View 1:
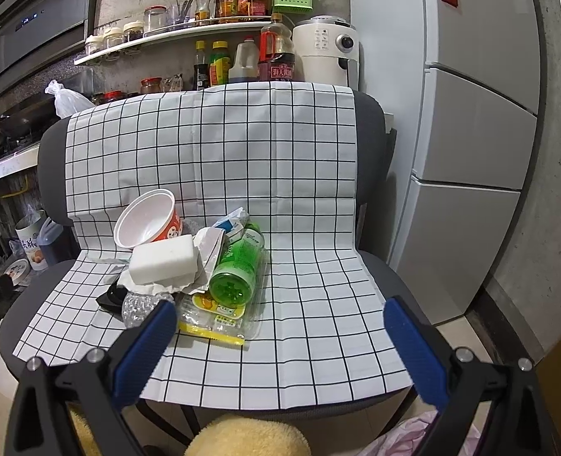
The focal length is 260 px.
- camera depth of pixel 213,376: 275 millimetres
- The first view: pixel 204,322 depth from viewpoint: 324 millimetres
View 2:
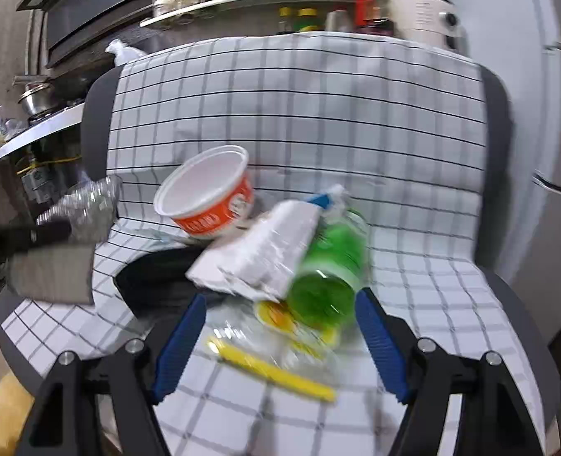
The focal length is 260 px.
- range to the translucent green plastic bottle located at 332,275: 206 millimetres
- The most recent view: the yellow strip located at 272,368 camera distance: 178 millimetres
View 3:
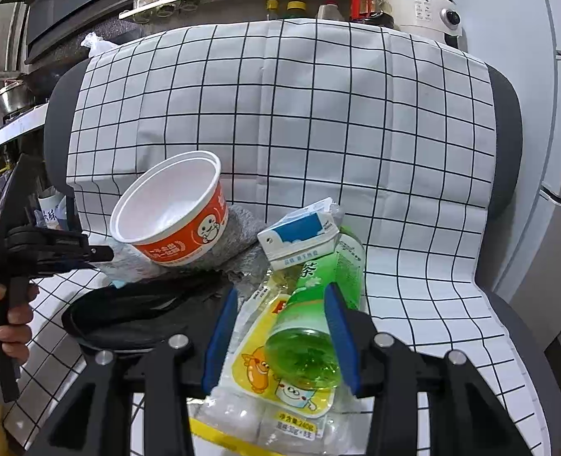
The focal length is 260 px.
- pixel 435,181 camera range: 288 millimetres
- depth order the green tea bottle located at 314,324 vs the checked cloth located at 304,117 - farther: the checked cloth
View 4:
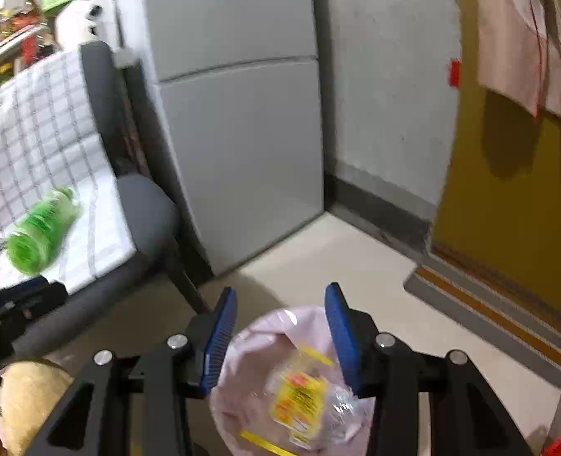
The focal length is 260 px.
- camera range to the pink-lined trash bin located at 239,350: 337 millimetres
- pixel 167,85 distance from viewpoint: 443 millimetres
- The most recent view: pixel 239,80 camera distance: 544 millimetres
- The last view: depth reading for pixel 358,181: 897 millimetres
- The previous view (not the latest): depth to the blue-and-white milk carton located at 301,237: 228 millimetres
